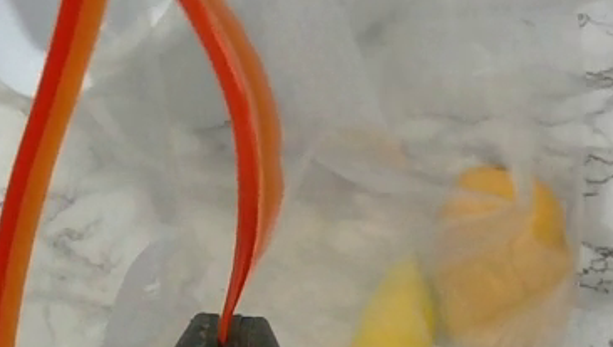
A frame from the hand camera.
Between the point at 183,143 and the point at 379,341, the one closer to the camera is the point at 379,341.
The point at 354,118 has a depth from the camera of 0.385 meters.
The distance separating the point at 354,118 and the point at 503,109 is roughly 0.081 meters.
Straight-line distance, the point at 515,82 to the point at 379,341: 0.159 meters.
The point at 183,143 and the point at 498,158 are 0.184 meters apart.
The distance from the camera to the point at 498,158 is 0.390 meters.
